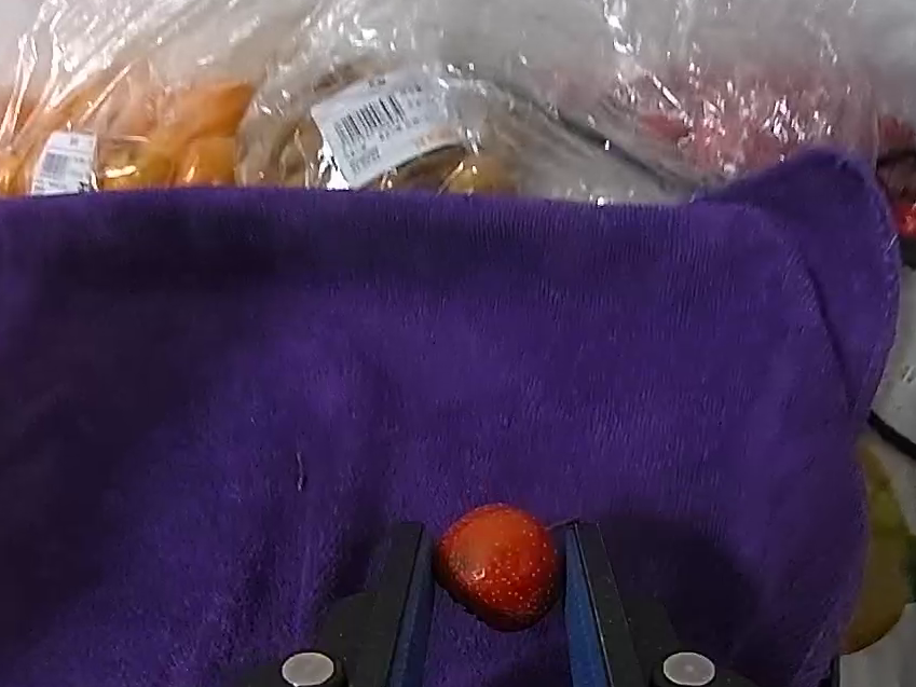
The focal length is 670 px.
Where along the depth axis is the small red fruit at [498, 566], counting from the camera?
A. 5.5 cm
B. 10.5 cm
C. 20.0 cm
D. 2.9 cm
B. 10.5 cm
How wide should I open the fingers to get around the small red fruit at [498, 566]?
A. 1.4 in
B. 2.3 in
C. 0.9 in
C. 0.9 in
